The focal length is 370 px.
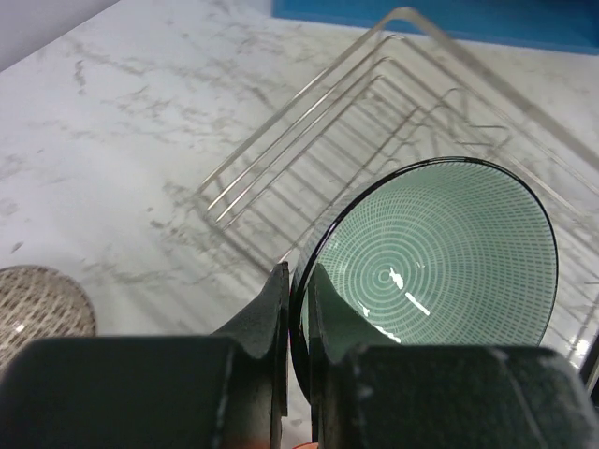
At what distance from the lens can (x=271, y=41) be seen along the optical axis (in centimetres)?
47.2

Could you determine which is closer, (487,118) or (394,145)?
(394,145)

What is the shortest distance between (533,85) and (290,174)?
392 mm

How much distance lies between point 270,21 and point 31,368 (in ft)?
1.741

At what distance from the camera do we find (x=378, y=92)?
0.476 m

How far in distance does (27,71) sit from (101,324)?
29.7cm

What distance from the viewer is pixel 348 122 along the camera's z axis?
45.5cm

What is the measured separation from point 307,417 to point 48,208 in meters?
0.402

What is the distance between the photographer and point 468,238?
0.545ft

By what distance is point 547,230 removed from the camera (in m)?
0.141

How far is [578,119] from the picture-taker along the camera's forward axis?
1.714 ft

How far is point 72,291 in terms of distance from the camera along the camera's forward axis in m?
0.302

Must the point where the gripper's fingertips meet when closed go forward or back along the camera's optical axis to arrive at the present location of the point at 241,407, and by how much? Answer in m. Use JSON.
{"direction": "back", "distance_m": 0.108}

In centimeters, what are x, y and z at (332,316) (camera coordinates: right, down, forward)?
(0.7, 2.3, 9.1)

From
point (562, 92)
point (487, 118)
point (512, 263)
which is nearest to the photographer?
point (512, 263)

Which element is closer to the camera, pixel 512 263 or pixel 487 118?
pixel 512 263

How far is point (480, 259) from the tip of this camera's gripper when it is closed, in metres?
0.083

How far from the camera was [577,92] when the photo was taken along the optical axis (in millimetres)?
538

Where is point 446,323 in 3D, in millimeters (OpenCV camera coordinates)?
(68, 47, 175)

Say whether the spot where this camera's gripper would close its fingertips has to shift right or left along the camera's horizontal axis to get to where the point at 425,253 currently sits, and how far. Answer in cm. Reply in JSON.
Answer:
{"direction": "right", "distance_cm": 5.9}

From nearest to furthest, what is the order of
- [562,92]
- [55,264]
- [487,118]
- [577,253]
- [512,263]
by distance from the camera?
[512,263] < [55,264] < [577,253] < [487,118] < [562,92]

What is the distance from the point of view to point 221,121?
42.7 centimetres

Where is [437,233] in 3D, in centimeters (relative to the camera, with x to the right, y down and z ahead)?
(6.1, 0.4, 17.0)

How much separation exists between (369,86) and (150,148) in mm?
281

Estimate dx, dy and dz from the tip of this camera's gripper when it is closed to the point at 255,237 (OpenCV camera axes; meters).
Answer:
(-0.051, -0.006, 0.244)

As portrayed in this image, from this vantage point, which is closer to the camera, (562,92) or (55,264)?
(55,264)

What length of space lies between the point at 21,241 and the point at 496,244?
0.409 metres
